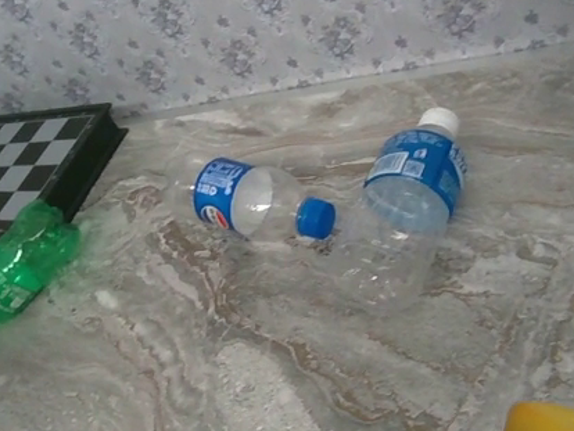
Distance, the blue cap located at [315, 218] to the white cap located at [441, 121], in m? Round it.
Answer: It's about 0.12 m.
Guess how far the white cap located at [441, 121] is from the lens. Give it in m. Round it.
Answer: 0.42 m, roughly.
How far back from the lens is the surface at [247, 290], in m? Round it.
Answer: Estimated at 0.43 m.
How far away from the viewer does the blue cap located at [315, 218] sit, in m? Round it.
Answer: Somewhere near 0.41 m.
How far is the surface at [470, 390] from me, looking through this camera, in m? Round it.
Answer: Its depth is about 0.33 m.
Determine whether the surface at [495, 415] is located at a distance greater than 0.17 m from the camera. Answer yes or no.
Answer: Yes
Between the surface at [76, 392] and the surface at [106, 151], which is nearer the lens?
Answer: Going with the surface at [76, 392].
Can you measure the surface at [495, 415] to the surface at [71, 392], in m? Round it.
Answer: They're about 0.31 m apart.
